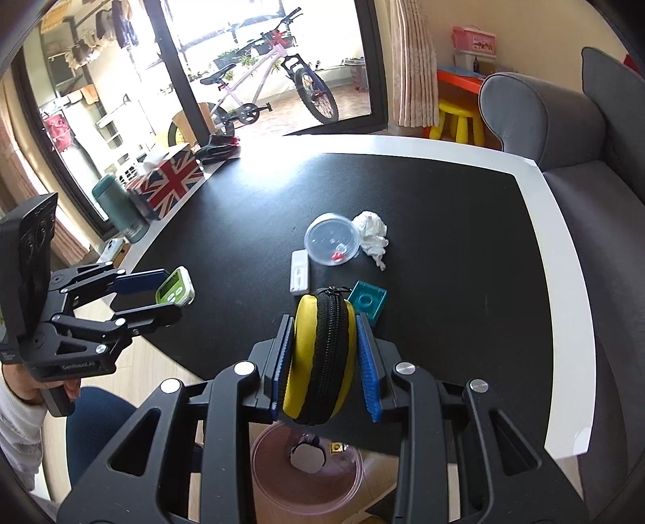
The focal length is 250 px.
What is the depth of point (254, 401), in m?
0.067
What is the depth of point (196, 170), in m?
0.508
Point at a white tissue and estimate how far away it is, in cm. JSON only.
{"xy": [373, 231], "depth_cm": 27.5}
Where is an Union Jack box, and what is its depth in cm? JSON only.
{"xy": [166, 184], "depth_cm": 44.3}
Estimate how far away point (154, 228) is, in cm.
44.0
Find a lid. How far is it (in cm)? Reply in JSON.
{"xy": [332, 241], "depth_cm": 27.2}
